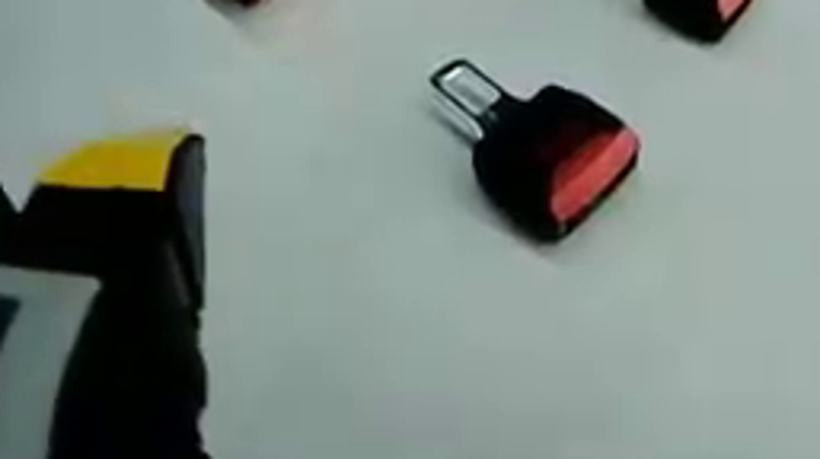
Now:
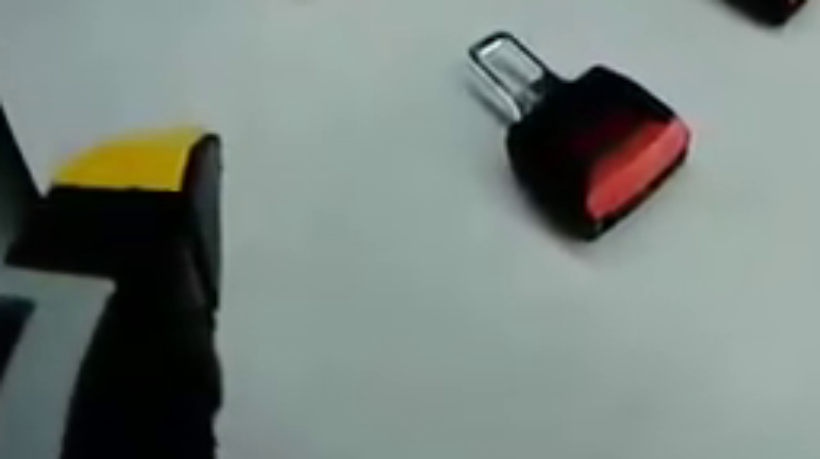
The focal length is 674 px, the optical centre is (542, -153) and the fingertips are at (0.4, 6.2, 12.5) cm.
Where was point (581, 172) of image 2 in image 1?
[543, 180]
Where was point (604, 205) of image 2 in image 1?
[566, 209]
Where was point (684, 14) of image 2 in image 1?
[623, 36]
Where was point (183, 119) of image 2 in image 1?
[165, 124]
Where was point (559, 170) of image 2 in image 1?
[523, 180]
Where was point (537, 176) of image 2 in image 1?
[501, 187]
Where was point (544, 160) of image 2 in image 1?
[507, 173]
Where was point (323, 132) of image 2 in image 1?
[297, 158]
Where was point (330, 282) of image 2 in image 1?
[312, 294]
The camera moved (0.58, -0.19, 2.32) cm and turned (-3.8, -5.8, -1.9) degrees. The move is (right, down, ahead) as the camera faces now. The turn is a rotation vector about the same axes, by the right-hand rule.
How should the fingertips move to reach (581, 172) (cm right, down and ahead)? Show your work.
Same point in image 1: (543, 180)
Lens distortion: too large to triangulate
Depth by eye ≈ 19.5 cm
Right of the camera ≈ 1.2 cm
Down from the camera ≈ 10.3 cm
From the fingertips = (right, down, depth) - fingertips = (1.2, 10.3, 19.5) - (0.4, 6.2, 12.5) = (0.8, 4.1, 7.0) cm
If I closed now, would that point be between the fingertips? no
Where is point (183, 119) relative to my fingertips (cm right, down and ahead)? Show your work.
Same point in image 1: (165, 124)
Lens distortion: too large to triangulate
Depth by eye ≈ 22.8 cm
Right of the camera ≈ -14.5 cm
Down from the camera ≈ 11.0 cm
From the fingertips = (right, down, depth) - fingertips = (-14.5, 11.0, 22.8) - (0.4, 6.2, 12.5) = (-14.9, 4.8, 10.3) cm
If I closed now, would that point be between the fingertips? no
